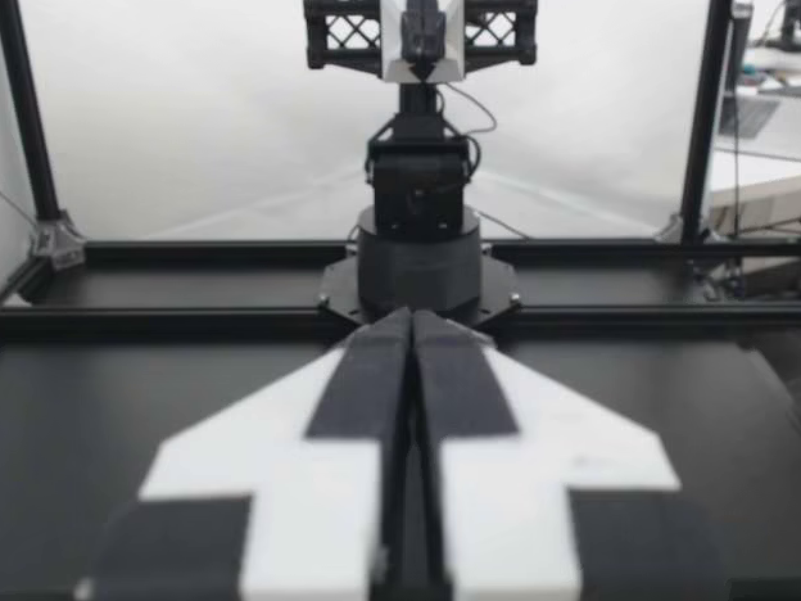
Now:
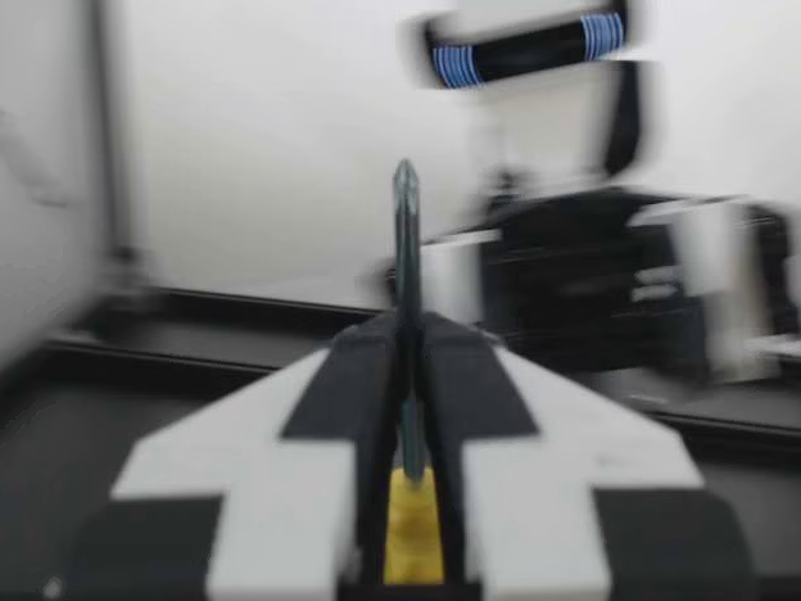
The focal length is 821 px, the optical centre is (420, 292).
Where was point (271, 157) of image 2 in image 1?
[174, 111]
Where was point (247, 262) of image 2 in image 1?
[165, 209]
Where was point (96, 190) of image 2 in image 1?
[15, 162]
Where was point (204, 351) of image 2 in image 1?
[140, 298]
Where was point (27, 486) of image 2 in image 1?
[12, 439]
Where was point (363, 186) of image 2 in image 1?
[263, 129]
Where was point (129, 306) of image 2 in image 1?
[63, 263]
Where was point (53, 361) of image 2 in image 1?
[7, 326]
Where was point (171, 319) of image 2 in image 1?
[104, 271]
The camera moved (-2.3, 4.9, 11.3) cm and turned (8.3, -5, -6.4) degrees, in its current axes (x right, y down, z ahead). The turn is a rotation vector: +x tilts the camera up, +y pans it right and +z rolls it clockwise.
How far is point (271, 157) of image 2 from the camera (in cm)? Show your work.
In image 1: (174, 111)
Lens distortion: small
Corrected for the turn = (174, 111) rotated by (-8.3, 5, 6.4) degrees = (269, 214)
Disparity in y = 214 - 157 = 57 px
Pixels from centre = 214 - 292 = -78 px
Depth = (focal length × move down - pixels from centre × move ahead) / disparity = (821 × 4.9 - (-78) × 11.3) / 57 = (4022.9 - (-881.4)) / 57 = 4904.3 / 57 = 86.0 cm
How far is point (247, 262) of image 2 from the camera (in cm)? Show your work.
In image 1: (165, 209)
Lens distortion: small
Corrected for the turn = (165, 209) rotated by (-8.3, 5, 6.4) degrees = (247, 305)
Disparity in y = 305 - 262 = 43 px
Pixels from centre = 305 - 292 = 13 px
Depth = (focal length × move down - pixels from centre × move ahead) / disparity = (821 × 4.9 - 13 × 11.3) / 43 = (4022.9 - 146.9) / 43 = 3876 / 43 = 90.1 cm
